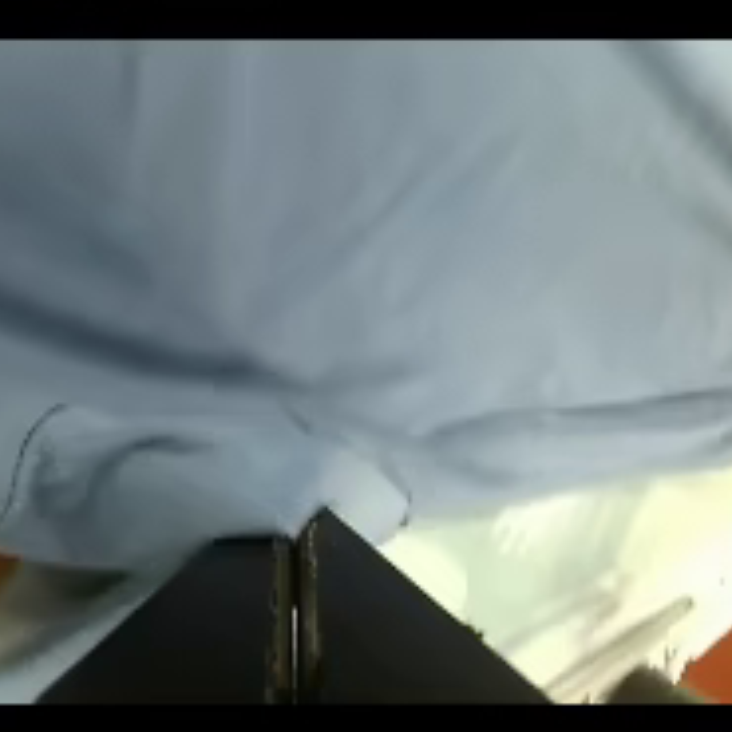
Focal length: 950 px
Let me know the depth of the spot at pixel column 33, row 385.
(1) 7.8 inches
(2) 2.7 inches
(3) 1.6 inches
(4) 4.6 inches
(1) 7.8 inches
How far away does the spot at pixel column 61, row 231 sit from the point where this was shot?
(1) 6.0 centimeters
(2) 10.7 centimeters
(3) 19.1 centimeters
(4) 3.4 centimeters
(3) 19.1 centimeters
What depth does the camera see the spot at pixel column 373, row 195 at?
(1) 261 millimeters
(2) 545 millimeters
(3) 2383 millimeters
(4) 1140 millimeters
(1) 261 millimeters
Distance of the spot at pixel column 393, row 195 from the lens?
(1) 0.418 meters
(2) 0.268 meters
(2) 0.268 meters
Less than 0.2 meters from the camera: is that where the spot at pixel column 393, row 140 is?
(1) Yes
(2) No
(2) No
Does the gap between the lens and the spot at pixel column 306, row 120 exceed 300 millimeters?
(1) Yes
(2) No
(2) No
